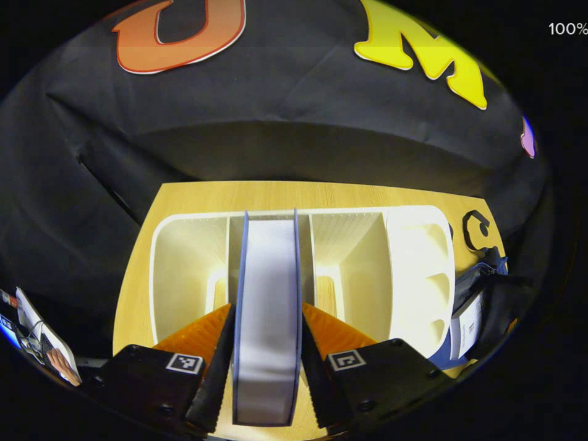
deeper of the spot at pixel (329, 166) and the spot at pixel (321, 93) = spot at pixel (329, 166)
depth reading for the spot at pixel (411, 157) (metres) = 0.349
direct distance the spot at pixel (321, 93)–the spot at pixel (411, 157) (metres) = 0.242
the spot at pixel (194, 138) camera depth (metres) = 0.316
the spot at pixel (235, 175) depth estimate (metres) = 0.417
